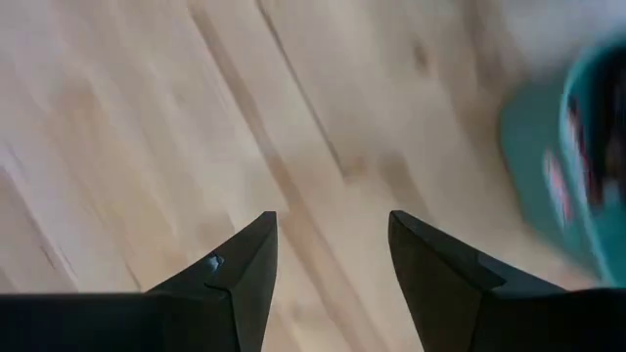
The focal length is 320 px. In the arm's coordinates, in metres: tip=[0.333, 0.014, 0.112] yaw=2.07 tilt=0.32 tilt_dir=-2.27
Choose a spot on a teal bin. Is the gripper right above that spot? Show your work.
Teal bin: pixel (583, 229)
Spot straight below the gripper: (346, 189)
Offset right in the image ≈ 0.111 m
Offset up in the image ≈ -0.009 m
Image right, in the arm's axes = (cos(yaw), sin(yaw)) = (cos(2.07), sin(2.07)) = (-0.479, 0.878)
Image up, in the arm's axes = (-sin(yaw), cos(yaw)) = (-0.878, -0.479)
Move = offset right · image right + offset up · image up = 0.111 · (-0.479, 0.878) + (-0.009) · (-0.878, -0.479) = (-0.045, 0.102) m
New position = tip + move = (0.333, 0.014) + (-0.045, 0.102) = (0.288, 0.116) m
Length of the move = √((-0.045)² + 0.102²) = 0.111 m
Lined up (within 0.02 m)? 0.111 ≥ 0.02, so no
